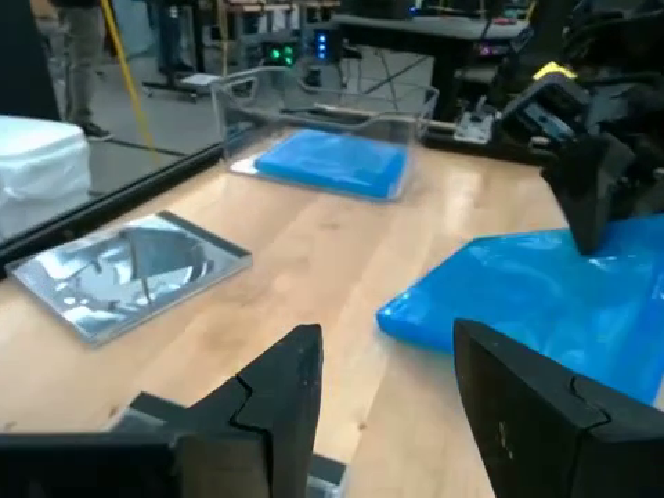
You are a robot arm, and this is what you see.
Operator: Of the two, the point at (609, 158) and the point at (530, 198), which is closest to the camera?
Robot: The point at (609, 158)
Operator: Estimate how far from the lens the point at (479, 143) is.
Robot: 68.6 cm
Operator: Is the point at (371, 162) nearer to the camera than the point at (594, 76), or the other way round?
Robot: The point at (594, 76)
Operator: what is distance of the point at (7, 158) to the camera
Robot: 121.9 cm
Operator: So how far away from us is the point at (248, 21) in this picture?
Robot: 404.5 cm
Operator: Can you measure the point at (594, 76) to the point at (371, 162)?
Robot: 26.1 cm
Operator: Estimate the distance that separates the point at (7, 158) and the point at (530, 198).
Robot: 131.6 cm
